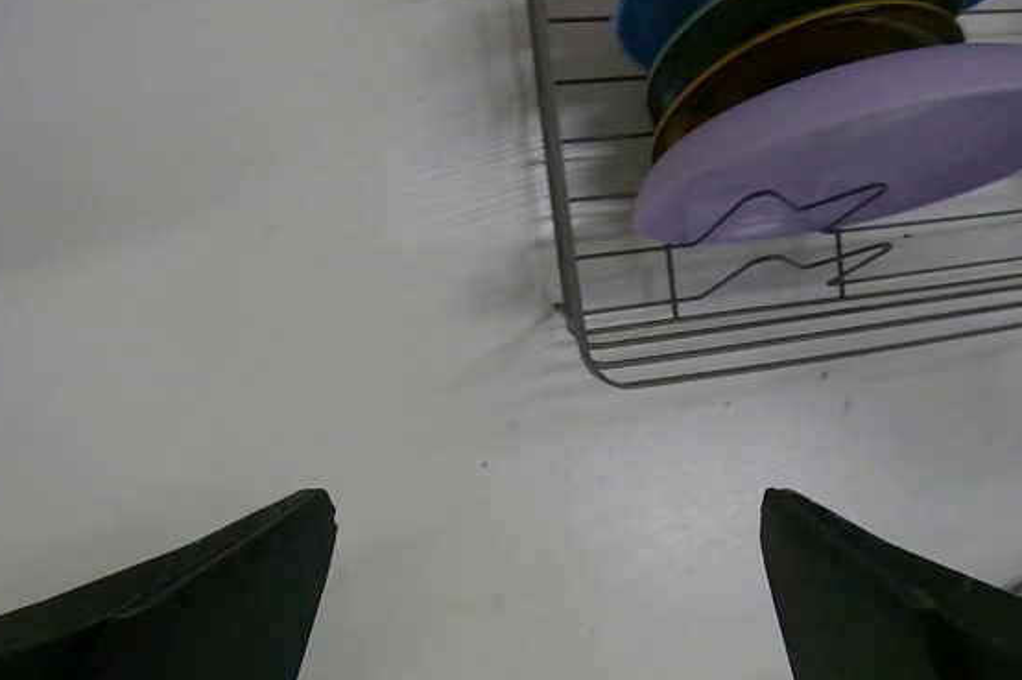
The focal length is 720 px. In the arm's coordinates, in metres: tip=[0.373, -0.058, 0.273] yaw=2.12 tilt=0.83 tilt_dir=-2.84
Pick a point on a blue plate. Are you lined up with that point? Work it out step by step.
Blue plate: at (657, 2)
Where the gripper would land if lowered vertically: (437, 413)
Gap right in the image ≈ 0.089 m
Gap up in the image ≈ 0.182 m
Image right, in the arm's axes = (cos(yaw), sin(yaw)) = (cos(2.12), sin(2.12)) = (-0.522, 0.853)
Image up, in the arm's axes = (-sin(yaw), cos(yaw)) = (-0.853, -0.522)
Move = gap right * image right + gap up * image up = 0.089 * (-0.522, 0.853) + 0.182 * (-0.853, -0.522) = (-0.202, -0.019) m
New position = tip + move = (0.373, -0.058) + (-0.202, -0.019) = (0.171, -0.077) m
Distance to move = sqrt((-0.202)^2 + (-0.019)^2) = 0.203 m
Lined up (within 0.02 m)? 0.203 >= 0.02, so no
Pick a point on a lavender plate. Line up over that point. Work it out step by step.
Lavender plate: at (825, 144)
Where the gripper would land if lowered vertically: (437, 413)
Gap right in the image ≈ 0.137 m
Gap up in the image ≈ 0.111 m
Image right, in the arm's axes = (cos(yaw), sin(yaw)) = (cos(2.12), sin(2.12)) = (-0.522, 0.853)
Image up, in the arm's axes = (-sin(yaw), cos(yaw)) = (-0.853, -0.522)
Move = gap right * image right + gap up * image up = 0.137 * (-0.522, 0.853) + 0.111 * (-0.853, -0.522) = (-0.166, 0.059) m
New position = tip + move = (0.373, -0.058) + (-0.166, 0.059) = (0.207, 0.001) m
Distance to move = sqrt((-0.166)^2 + 0.059^2) = 0.176 m
Lined up before moving (within 0.02 m)? 0.176 >= 0.02, so no
